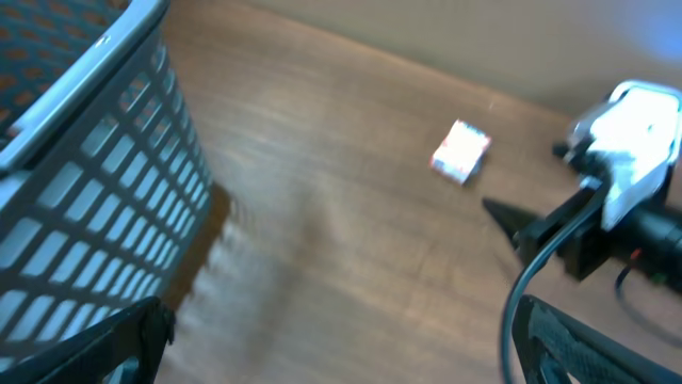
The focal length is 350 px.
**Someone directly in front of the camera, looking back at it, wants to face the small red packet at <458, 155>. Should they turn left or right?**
left

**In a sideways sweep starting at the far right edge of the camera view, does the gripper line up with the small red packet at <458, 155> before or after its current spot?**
before

